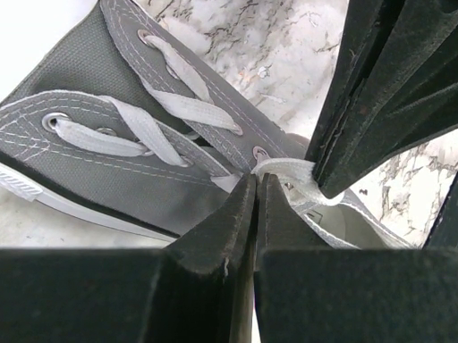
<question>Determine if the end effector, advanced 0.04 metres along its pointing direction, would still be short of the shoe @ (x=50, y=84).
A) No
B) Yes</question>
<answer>A</answer>
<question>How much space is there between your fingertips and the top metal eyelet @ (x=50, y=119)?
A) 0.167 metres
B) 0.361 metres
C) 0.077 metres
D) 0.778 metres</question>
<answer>C</answer>
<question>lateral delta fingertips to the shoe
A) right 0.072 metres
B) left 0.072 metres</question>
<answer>B</answer>
